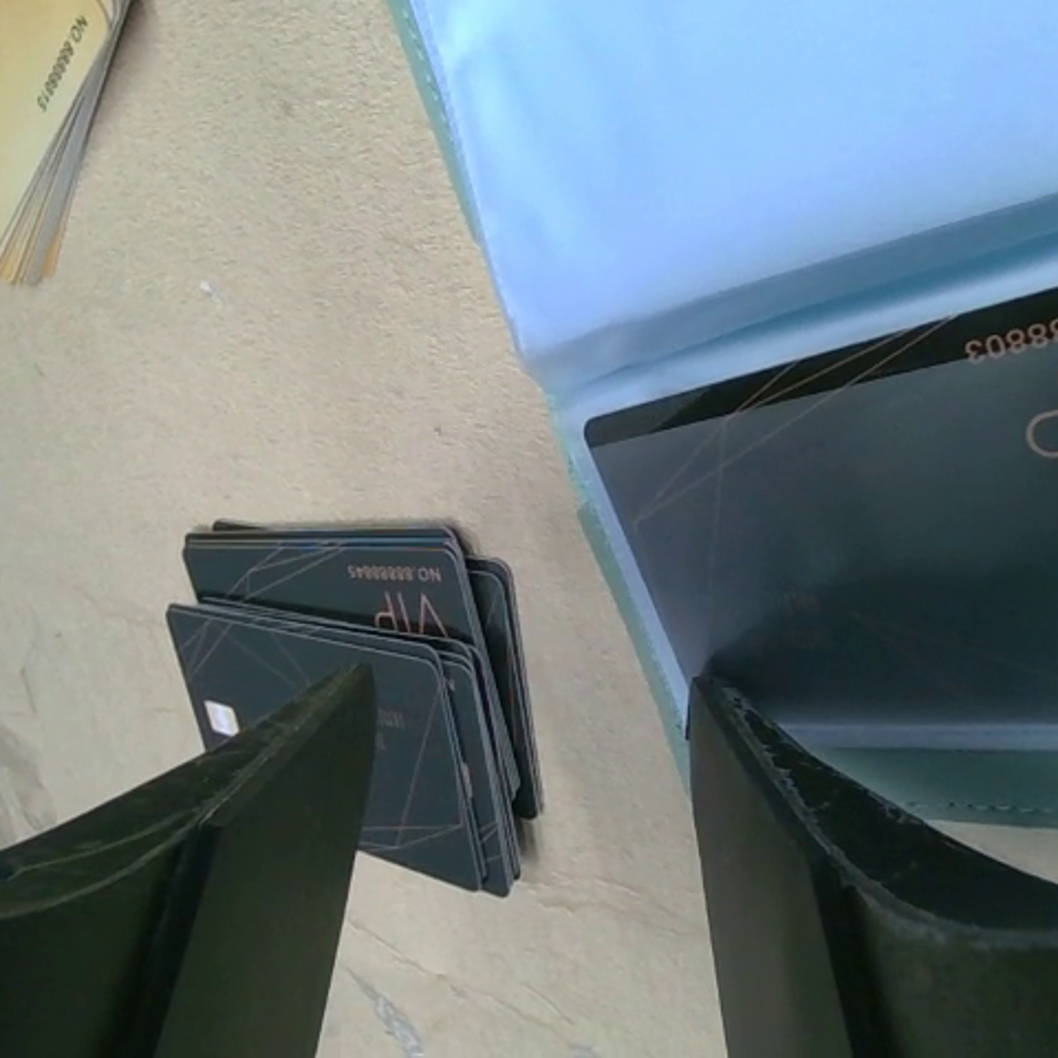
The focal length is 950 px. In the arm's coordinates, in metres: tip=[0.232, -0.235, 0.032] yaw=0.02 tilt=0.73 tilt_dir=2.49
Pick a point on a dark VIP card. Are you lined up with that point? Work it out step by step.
Dark VIP card: at (999, 530)
Going straight down, the gripper lands at: (609, 634)
Error right in the picture ≈ 0.060 m
Error up in the picture ≈ 0.038 m
Picture right, in the arm's axes = (cos(yaw), sin(yaw)) = (cos(0.02), sin(0.02)) = (1.000, 0.020)
Picture up, in the arm's axes = (-sin(yaw), cos(yaw)) = (-0.020, 1.000)
Move = error right · picture right + error up · picture up = 0.060 · (1.000, 0.020) + 0.038 · (-0.020, 1.000) = (0.059, 0.039) m
New position = tip + move = (0.232, -0.235) + (0.059, 0.039) = (0.291, -0.196) m
Length of the move = √(0.059² + 0.039²) = 0.071 m
Lined up (within 0.02 m)? 0.071 ≥ 0.02, so no
